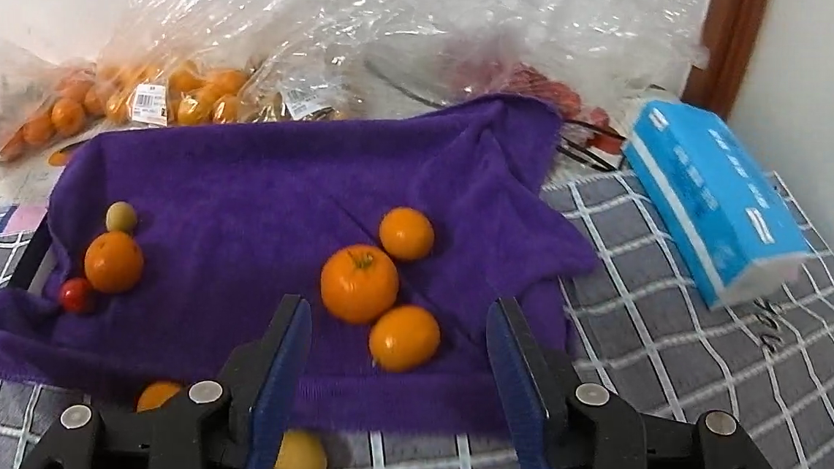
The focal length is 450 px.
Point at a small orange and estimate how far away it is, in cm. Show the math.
Position in the image: (404, 340)
Edges: (374, 358), (434, 318)
Apparent size = sqrt((434 - 374)**2 + (358 - 318)**2) = 72 px
Real size ~ 3.6 cm
Distance from the camera = focal length * real size / apparent size = 450 * 3.6 / 72 = 22.5 cm
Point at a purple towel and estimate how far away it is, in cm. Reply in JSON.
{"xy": [245, 207], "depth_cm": 30.7}
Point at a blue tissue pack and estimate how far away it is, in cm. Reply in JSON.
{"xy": [741, 244], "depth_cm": 20.9}
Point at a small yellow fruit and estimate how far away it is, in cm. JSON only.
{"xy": [302, 455], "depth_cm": 17.4}
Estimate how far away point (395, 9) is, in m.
0.32
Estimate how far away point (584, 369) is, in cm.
21.1
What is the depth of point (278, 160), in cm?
33.5
